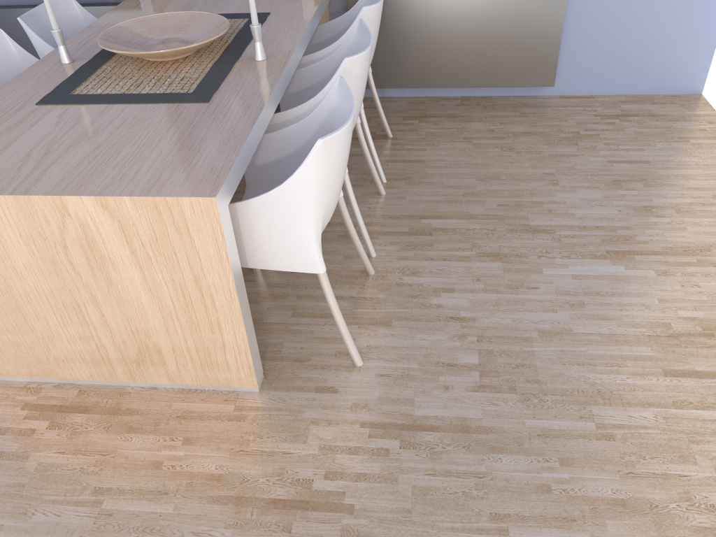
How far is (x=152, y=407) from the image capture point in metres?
1.94

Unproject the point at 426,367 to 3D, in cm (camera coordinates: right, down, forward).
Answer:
(22, 32, 201)

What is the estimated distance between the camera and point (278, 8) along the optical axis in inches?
111

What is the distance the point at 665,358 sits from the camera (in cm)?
199

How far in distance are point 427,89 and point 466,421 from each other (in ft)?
7.94

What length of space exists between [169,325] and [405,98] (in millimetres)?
2406

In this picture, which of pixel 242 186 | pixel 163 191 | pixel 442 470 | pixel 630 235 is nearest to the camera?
pixel 163 191

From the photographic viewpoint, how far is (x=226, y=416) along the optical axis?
189cm

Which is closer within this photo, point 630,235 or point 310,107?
point 310,107

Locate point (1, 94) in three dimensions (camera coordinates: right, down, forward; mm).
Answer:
(-1237, -605, 2150)

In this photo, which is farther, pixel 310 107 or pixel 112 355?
pixel 310 107

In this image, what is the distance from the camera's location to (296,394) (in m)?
1.95

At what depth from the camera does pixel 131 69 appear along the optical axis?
7.45ft

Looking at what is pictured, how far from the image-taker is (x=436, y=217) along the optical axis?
106 inches

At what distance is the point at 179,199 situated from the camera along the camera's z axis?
1.54m

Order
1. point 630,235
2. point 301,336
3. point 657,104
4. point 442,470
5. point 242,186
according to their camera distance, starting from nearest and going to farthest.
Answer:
point 442,470 < point 301,336 < point 630,235 < point 242,186 < point 657,104

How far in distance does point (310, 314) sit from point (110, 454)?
0.79 meters

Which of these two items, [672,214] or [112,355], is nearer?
[112,355]

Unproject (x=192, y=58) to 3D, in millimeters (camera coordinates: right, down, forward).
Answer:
(-623, -791, 2335)

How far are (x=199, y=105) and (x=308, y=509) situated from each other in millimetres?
1260

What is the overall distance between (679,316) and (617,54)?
1.94 metres

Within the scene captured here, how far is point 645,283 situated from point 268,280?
1413mm

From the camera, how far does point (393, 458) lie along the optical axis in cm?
174
